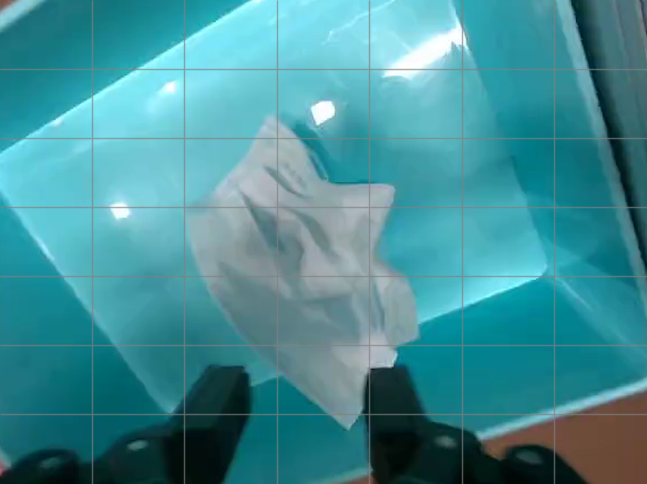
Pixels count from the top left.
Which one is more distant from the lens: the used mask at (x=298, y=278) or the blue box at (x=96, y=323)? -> blue box
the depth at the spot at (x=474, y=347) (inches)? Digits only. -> 9.6
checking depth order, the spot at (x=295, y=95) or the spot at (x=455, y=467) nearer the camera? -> spot at (x=455, y=467)
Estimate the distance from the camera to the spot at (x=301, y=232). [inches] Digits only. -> 8.7
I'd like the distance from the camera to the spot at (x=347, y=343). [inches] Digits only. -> 9.1
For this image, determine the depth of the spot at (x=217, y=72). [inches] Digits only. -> 9.7
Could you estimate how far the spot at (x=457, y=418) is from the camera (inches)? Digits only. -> 8.1
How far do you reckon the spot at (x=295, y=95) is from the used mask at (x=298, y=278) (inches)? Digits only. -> 4.2
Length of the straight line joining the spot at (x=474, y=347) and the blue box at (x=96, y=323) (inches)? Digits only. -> 10.2
